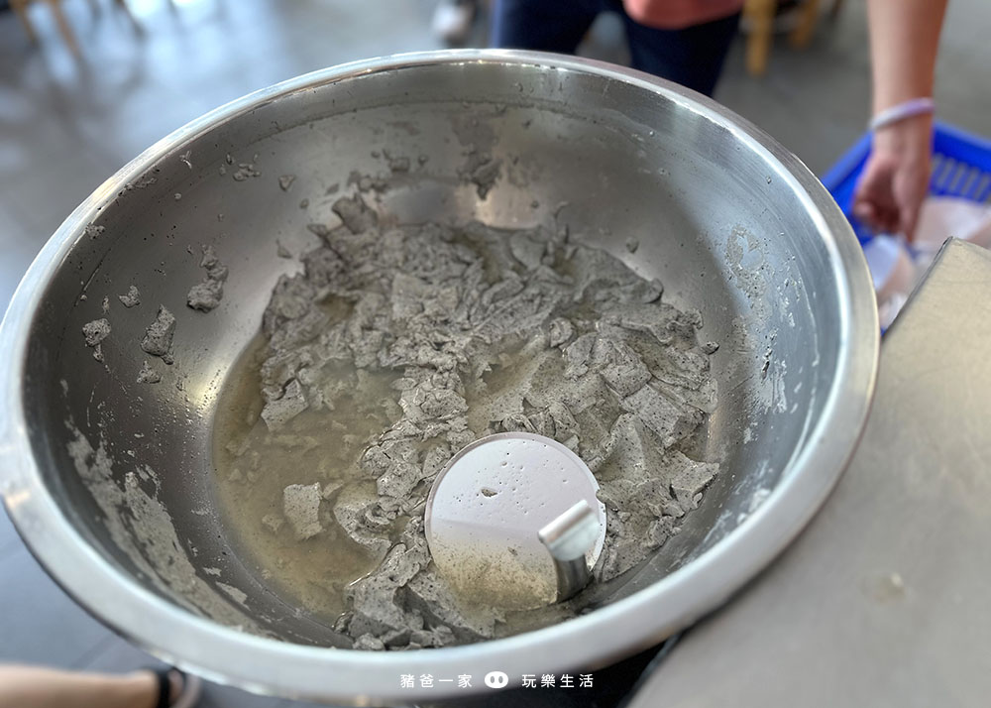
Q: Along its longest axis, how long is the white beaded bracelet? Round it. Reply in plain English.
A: The physical length of the white beaded bracelet comes to roughly 6 cm.
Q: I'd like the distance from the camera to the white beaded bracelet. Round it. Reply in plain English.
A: From the lens, the white beaded bracelet is about 78 cm away.
